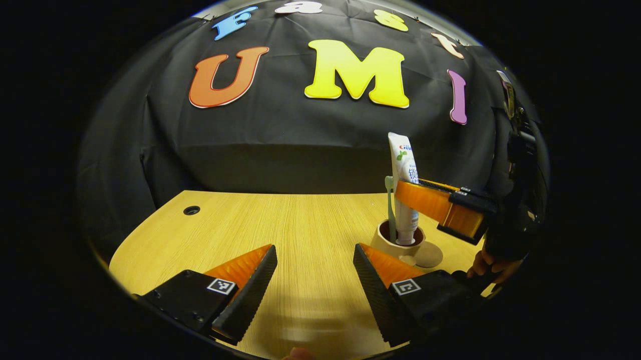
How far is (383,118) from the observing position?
473 millimetres

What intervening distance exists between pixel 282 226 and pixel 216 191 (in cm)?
34.6

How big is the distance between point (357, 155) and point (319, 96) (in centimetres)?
26.4

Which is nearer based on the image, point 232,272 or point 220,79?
point 232,272

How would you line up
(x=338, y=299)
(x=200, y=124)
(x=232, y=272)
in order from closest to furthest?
1. (x=232, y=272)
2. (x=338, y=299)
3. (x=200, y=124)

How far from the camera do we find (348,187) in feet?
1.914

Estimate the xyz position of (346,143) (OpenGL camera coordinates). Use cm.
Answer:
(8.7, 15.1, -50.7)

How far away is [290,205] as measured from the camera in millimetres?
485

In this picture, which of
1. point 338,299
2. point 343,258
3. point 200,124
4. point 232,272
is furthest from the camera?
point 200,124

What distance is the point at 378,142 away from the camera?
0.511m

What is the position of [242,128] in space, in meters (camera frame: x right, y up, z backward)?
(-0.249, 0.201, -0.447)

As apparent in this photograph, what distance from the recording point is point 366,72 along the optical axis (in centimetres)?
41.8

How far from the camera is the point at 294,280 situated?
21.6 centimetres

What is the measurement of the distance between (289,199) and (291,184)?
0.207 feet

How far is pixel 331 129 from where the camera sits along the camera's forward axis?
492 mm

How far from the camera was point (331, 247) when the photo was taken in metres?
0.310

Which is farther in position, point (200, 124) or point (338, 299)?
point (200, 124)

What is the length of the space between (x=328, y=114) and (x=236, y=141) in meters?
0.317

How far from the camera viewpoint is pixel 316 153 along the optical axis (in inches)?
20.26

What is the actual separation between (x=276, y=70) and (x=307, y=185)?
1.552 feet

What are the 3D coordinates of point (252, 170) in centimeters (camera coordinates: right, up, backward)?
(-22.8, 5.1, -50.8)

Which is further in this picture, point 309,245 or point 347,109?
point 347,109

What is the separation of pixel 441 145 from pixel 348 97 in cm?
46.4
